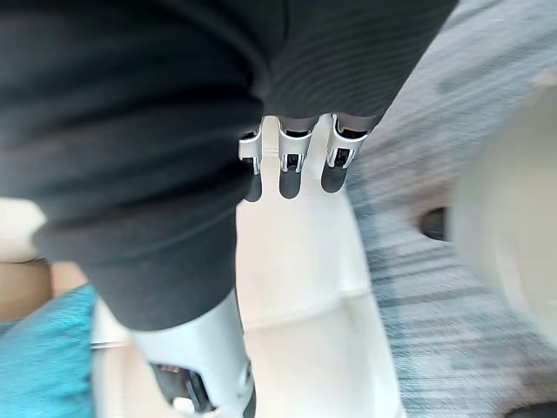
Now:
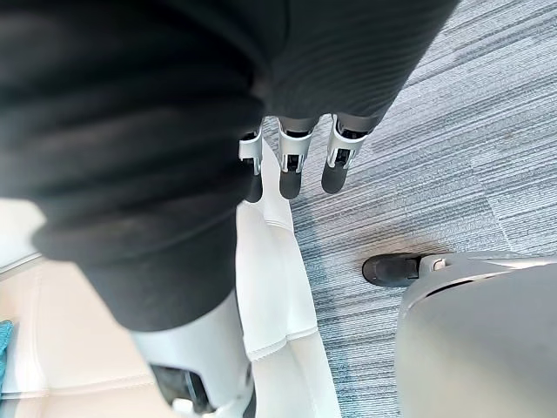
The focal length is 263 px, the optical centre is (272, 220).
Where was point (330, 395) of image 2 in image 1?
[383, 353]
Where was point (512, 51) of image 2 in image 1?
out of view
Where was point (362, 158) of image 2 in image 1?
[422, 102]
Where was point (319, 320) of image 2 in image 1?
[372, 280]
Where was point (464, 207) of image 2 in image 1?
hidden
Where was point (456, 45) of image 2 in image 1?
out of view
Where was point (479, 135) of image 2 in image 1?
out of view
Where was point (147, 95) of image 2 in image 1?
on the gripper
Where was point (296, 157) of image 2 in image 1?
on the gripper
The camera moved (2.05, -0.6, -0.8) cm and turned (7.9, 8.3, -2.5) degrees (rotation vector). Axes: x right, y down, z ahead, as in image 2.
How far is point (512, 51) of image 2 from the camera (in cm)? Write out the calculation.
In image 1: out of view, so can't triangulate
Estimated depth ≈ 52.1 cm
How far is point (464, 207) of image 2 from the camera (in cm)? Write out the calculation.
In image 1: hidden, so can't triangulate
Estimated depth ≈ 51.3 cm
